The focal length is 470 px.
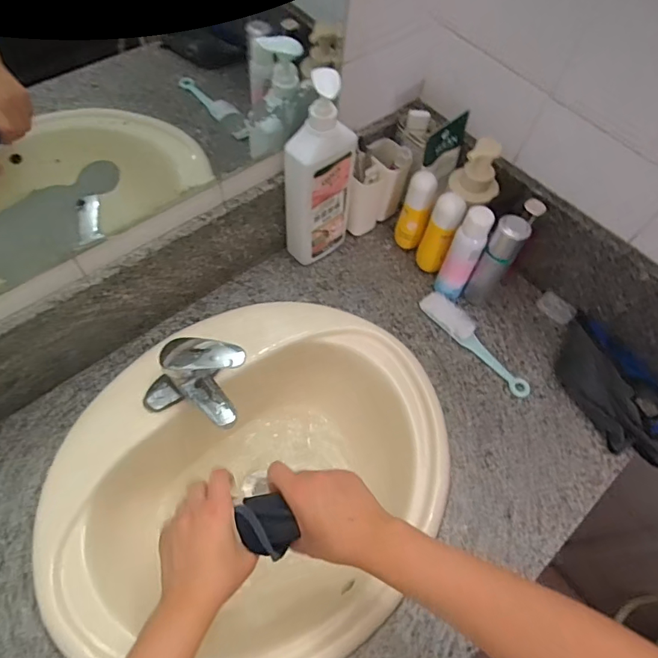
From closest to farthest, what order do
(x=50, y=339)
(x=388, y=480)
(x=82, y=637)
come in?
1. (x=82, y=637)
2. (x=50, y=339)
3. (x=388, y=480)

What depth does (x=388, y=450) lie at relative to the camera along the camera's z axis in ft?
2.427

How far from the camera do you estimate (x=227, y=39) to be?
0.981m

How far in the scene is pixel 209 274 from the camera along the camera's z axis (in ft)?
2.329

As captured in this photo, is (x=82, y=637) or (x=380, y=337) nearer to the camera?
(x=82, y=637)

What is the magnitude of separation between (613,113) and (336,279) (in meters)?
0.433

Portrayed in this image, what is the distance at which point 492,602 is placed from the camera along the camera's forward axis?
351 millimetres

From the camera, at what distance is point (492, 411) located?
26.50 inches

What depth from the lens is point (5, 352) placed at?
1.802ft

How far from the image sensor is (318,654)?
517 mm

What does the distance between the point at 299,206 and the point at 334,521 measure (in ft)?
1.415

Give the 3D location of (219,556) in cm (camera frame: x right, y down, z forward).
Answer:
(-9.8, 20.4, 42.2)

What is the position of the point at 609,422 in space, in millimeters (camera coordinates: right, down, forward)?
(389, 130, 651)

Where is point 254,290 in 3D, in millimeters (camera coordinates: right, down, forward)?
(-120, -62, 757)

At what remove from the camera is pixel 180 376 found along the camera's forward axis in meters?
0.601

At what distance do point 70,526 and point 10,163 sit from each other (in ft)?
2.168

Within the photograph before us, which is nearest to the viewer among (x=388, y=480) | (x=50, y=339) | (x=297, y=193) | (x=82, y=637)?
(x=82, y=637)

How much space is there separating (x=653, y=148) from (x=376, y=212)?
394mm

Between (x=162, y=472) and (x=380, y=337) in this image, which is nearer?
(x=162, y=472)

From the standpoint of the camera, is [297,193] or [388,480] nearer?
[297,193]

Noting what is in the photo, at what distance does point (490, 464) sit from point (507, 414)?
8.0 cm

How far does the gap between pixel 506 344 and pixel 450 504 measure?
0.871ft

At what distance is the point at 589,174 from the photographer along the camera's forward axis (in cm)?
65.4
